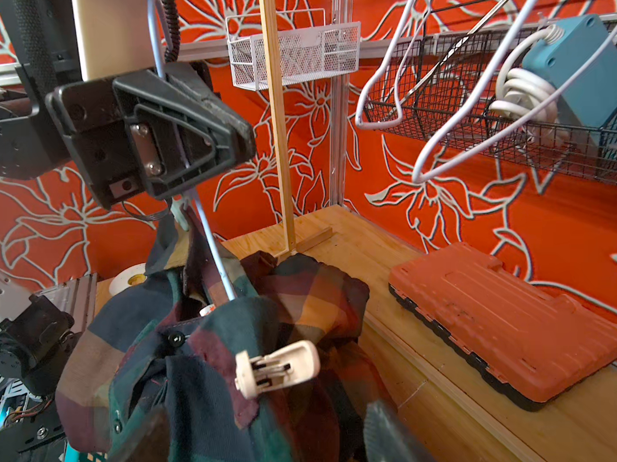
tool tip to the clothespin, distance please
(in cm) Digits only.
2.7
